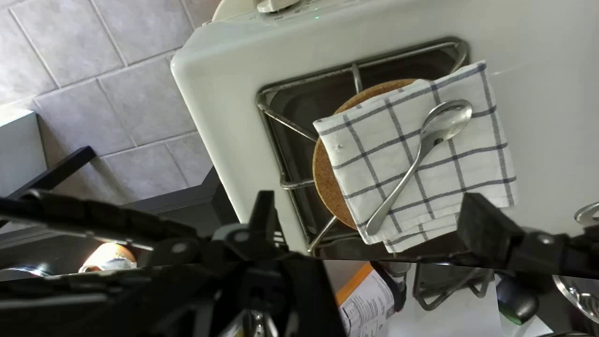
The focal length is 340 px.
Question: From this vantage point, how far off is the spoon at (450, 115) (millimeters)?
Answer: 287 mm

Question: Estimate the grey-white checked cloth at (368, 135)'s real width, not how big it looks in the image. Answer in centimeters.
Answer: 15.5 cm

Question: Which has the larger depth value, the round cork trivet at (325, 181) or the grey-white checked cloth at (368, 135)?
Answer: the round cork trivet

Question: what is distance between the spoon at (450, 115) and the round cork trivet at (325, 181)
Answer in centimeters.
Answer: 13.8 cm

